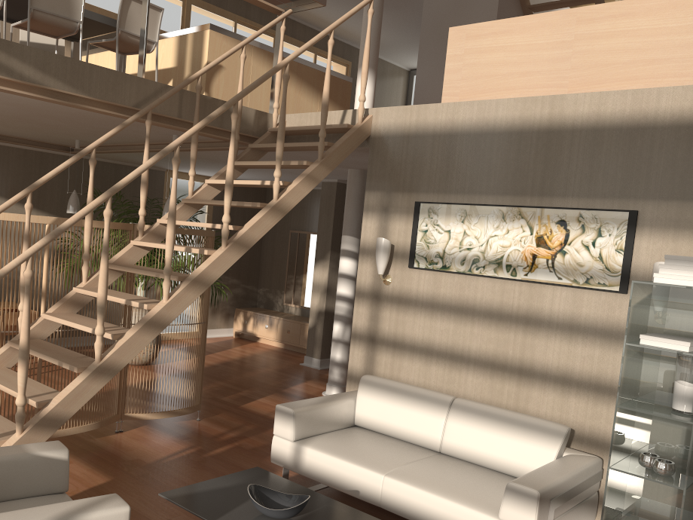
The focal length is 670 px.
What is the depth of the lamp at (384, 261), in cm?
500.7
